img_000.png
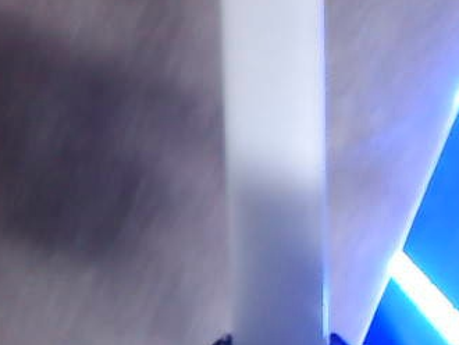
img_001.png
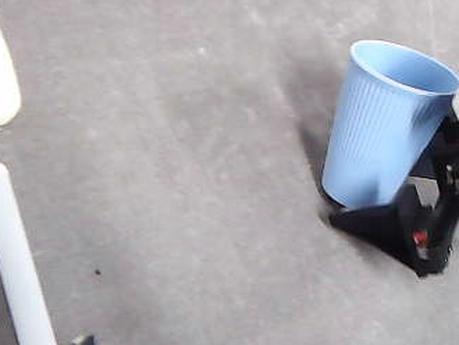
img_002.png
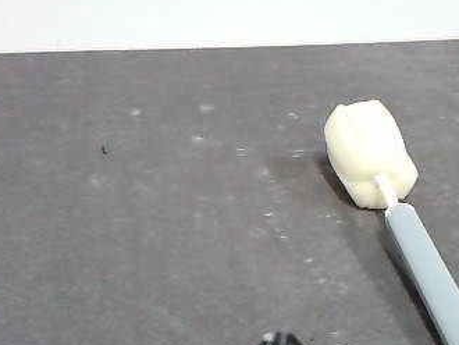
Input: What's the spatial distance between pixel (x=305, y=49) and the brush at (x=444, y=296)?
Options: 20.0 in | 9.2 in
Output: 20.0 in
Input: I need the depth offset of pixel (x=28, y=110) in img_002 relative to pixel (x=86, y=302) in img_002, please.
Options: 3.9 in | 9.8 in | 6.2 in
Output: 9.8 in
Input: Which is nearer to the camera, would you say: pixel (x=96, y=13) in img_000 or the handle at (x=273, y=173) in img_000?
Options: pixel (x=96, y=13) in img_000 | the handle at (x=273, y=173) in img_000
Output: the handle at (x=273, y=173) in img_000
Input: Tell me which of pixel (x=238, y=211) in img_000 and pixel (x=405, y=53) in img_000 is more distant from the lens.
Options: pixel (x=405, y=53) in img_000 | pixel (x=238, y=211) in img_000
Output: pixel (x=405, y=53) in img_000
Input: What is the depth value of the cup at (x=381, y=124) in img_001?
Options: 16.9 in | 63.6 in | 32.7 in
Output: 16.9 in
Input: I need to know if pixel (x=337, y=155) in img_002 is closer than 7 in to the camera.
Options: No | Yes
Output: No
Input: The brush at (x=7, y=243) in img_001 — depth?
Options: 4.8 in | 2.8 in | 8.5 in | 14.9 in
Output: 14.9 in
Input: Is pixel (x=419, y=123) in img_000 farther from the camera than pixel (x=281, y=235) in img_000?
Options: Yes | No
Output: Yes
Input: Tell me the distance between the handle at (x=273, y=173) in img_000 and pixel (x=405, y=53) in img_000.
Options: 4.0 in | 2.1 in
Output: 4.0 in
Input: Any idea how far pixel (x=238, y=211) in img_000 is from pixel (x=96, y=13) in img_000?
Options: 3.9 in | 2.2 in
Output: 3.9 in
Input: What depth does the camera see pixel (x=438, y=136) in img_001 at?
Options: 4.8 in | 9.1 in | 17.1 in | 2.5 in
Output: 17.1 in
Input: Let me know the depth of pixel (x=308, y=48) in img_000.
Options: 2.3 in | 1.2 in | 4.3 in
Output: 4.3 in
